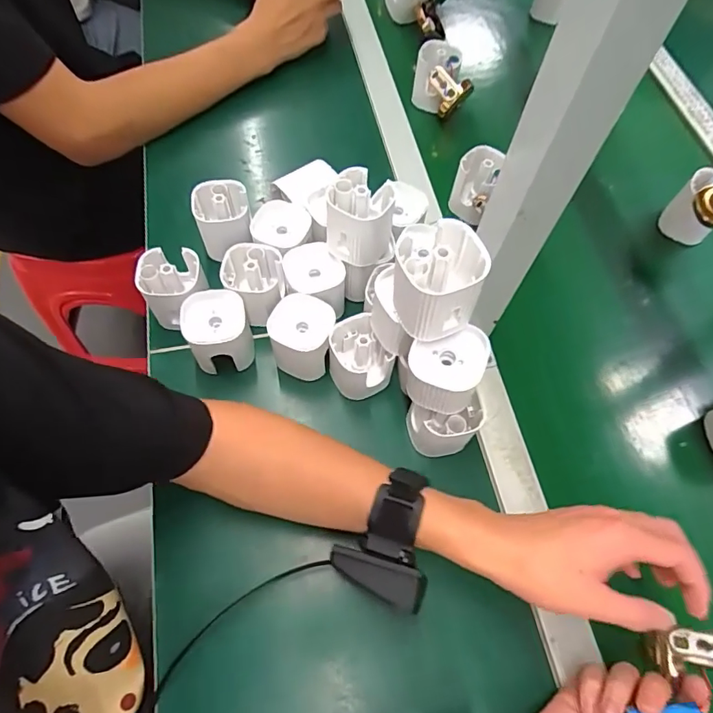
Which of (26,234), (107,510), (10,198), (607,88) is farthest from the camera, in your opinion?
(26,234)

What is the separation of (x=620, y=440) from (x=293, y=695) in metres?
0.46

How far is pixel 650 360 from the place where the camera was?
0.56 metres

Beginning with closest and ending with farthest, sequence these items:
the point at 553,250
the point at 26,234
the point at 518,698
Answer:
the point at 518,698, the point at 553,250, the point at 26,234

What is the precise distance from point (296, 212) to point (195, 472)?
272mm

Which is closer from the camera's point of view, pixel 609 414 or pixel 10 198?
pixel 609 414

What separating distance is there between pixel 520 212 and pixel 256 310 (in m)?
0.25

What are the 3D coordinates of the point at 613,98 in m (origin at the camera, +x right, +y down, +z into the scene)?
(0.139, -0.139, 0.263)

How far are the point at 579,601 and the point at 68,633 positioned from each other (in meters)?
0.32

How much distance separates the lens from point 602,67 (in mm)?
244

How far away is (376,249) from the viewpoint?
0.43 meters

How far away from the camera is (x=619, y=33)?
0.23 m

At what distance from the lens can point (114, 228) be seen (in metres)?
0.73

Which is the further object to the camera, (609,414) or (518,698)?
(609,414)

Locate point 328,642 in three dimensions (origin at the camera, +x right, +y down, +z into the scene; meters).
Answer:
(-0.022, 0.223, 0.366)

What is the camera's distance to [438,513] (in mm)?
327

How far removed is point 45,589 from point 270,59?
0.68 m

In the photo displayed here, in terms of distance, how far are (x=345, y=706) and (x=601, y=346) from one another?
1.489 ft

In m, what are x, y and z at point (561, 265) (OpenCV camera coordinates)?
(0.218, -0.095, 0.509)

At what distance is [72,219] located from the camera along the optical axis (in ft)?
2.33

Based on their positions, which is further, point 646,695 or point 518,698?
point 518,698

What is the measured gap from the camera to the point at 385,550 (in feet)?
1.11

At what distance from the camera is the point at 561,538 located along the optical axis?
303mm
